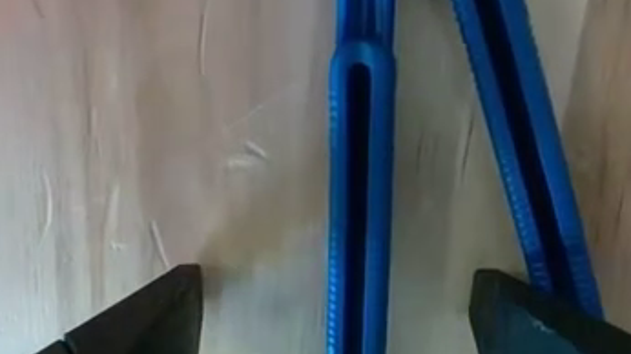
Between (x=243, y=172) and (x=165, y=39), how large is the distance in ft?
0.082

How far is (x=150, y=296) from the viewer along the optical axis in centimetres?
9.0

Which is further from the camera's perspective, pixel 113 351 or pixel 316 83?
pixel 316 83

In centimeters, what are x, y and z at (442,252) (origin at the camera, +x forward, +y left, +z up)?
(10.4, -2.2, -1.3)

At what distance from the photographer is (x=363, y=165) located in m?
0.094

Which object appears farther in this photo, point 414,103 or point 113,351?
point 414,103

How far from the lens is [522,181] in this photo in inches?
3.71

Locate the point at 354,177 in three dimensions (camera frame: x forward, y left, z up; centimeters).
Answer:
(9.5, -0.6, 0.0)

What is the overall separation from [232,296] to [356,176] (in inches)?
1.26

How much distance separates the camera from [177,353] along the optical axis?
89mm

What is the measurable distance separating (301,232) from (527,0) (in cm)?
5.2

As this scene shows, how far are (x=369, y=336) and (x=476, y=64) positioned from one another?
4.8 centimetres

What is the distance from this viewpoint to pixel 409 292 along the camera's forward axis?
10.6 cm

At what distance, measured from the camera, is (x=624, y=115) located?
100mm

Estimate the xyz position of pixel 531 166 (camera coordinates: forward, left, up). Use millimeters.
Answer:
(95, -34, 1)

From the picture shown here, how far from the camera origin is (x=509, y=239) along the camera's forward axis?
0.104m

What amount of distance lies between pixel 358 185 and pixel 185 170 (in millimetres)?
29

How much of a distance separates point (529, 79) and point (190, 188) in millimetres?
57

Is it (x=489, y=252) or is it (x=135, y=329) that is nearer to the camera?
(x=135, y=329)

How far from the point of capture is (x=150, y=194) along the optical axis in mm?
101

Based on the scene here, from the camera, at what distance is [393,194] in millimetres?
96
